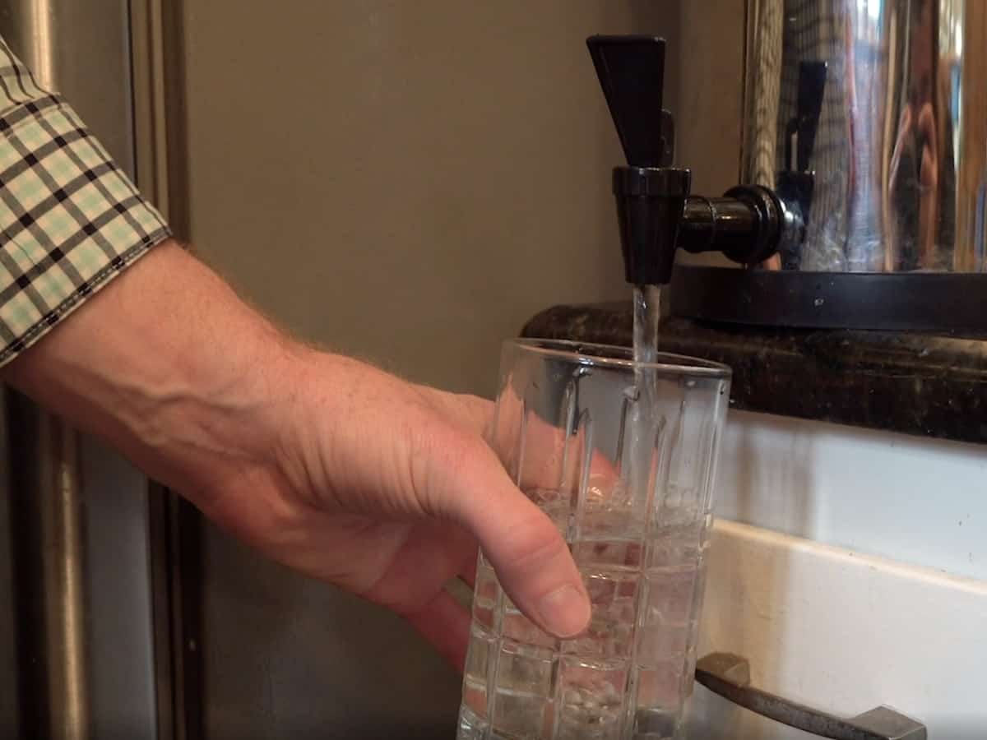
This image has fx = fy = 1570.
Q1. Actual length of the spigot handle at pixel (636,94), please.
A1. 4.7 cm

